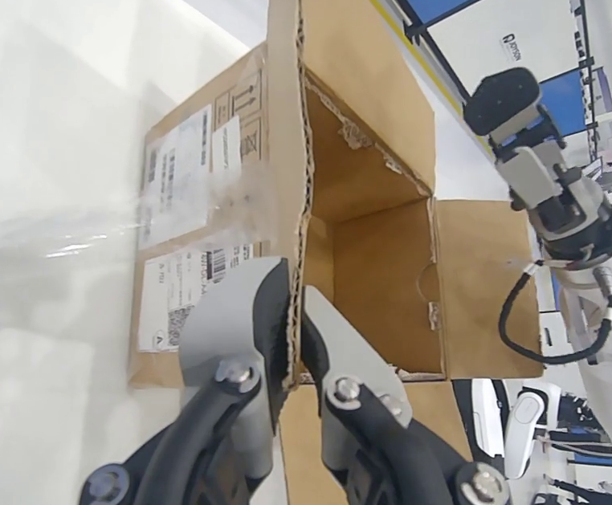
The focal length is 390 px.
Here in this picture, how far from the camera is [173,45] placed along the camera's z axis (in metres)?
0.418

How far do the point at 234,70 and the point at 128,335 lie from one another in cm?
23.1

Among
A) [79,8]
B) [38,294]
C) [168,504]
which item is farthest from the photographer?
[79,8]

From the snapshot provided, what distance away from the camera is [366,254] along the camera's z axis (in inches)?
21.73

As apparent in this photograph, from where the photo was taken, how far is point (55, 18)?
1.054 ft

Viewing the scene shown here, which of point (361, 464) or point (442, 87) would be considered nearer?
point (361, 464)

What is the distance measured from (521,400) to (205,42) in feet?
7.549

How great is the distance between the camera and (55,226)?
0.954 feet

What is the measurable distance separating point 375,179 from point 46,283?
0.345m

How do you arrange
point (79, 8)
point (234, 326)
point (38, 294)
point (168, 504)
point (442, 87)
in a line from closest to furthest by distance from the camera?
point (168, 504)
point (234, 326)
point (38, 294)
point (79, 8)
point (442, 87)

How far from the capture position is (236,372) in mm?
86

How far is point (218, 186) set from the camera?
0.282 m

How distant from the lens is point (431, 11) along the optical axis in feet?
8.971

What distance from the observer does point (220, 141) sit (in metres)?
0.290

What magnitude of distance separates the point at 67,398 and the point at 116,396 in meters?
0.038

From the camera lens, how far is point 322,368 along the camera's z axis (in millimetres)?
100

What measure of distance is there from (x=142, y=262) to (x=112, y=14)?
23.8 cm

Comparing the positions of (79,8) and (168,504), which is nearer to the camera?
(168,504)

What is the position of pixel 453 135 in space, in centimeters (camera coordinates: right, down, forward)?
(129.0, -102.6, 349.0)

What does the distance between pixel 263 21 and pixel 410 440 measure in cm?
179.9

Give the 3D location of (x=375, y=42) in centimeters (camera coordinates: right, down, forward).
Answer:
(6.6, -20.2, 38.7)

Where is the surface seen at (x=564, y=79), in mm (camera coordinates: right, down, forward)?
(2228, -1498, 3408)

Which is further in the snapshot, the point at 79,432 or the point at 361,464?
the point at 79,432
